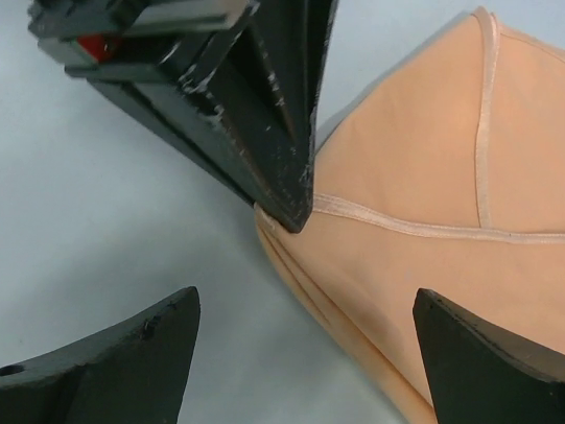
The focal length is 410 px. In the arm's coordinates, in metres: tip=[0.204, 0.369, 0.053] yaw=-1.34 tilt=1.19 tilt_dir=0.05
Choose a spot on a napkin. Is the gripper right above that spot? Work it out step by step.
Napkin: at (471, 272)
Where the gripper would land: (270, 311)
Offset right in the image: about 0.124 m
Offset up in the image: about 0.028 m
Image right, in the arm's axes = (cos(yaw), sin(yaw)) = (cos(-1.34), sin(-1.34)) = (0.229, -0.973)
Image up, in the arm's axes = (-sin(yaw), cos(yaw)) = (0.973, 0.229)
Move = offset right * image right + offset up * image up = 0.124 * (0.229, -0.973) + 0.028 * (0.973, 0.229) = (0.056, -0.114) m
New position = tip + move = (0.204, 0.369) + (0.056, -0.114) = (0.260, 0.255) m
Distance to move = sqrt(0.056^2 + (-0.114)^2) = 0.127 m
Lined up (within 0.02 m)? 0.127 >= 0.02, so no
